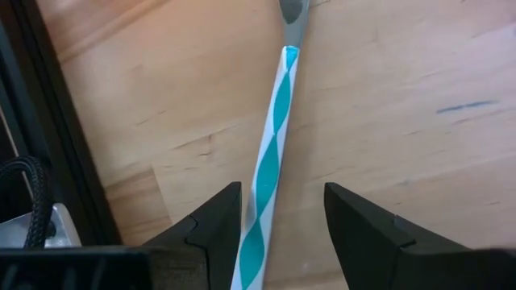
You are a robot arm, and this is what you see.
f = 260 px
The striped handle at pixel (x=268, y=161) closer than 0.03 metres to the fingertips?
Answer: yes
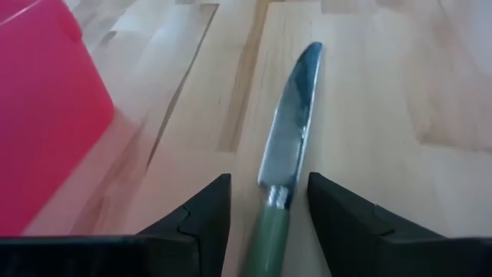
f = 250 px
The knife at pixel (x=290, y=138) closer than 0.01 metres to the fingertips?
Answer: no
